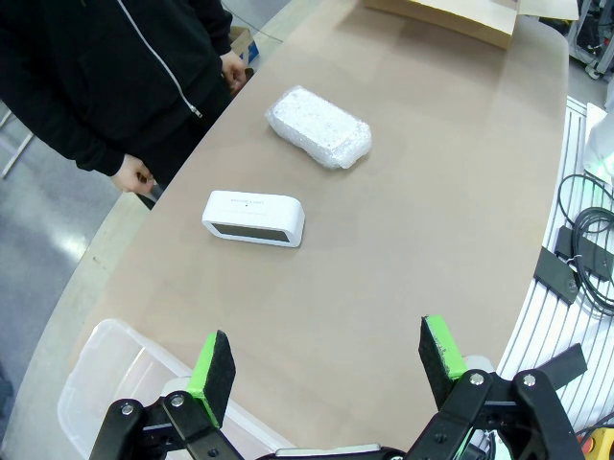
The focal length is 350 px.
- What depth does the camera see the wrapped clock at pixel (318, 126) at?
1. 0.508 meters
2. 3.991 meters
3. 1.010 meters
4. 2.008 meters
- 1.
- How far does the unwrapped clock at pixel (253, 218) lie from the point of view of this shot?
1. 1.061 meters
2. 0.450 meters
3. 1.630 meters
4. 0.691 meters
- 2.
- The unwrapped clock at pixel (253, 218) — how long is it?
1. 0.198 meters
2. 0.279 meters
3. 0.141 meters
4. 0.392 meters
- 3.
